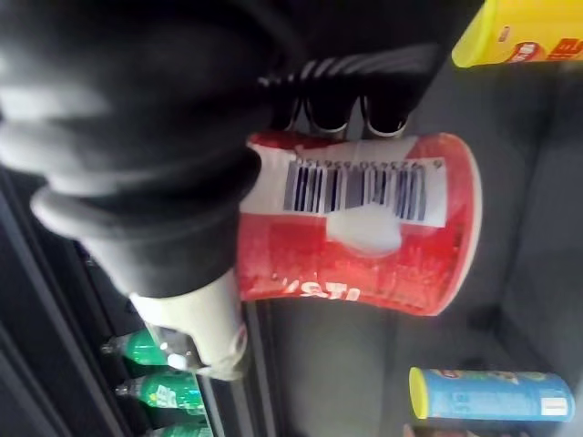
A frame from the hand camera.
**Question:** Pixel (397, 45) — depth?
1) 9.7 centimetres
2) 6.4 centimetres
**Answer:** 2

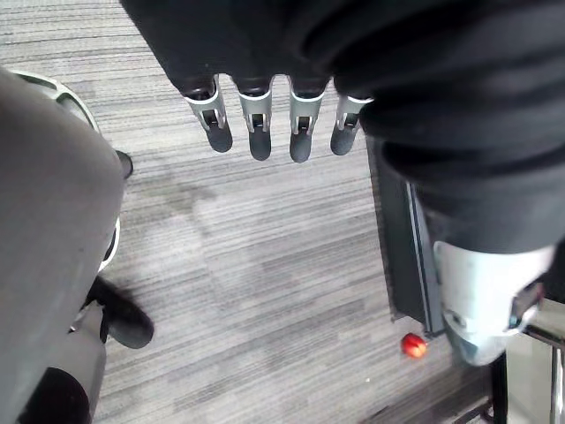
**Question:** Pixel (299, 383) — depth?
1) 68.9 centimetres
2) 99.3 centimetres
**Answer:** 1

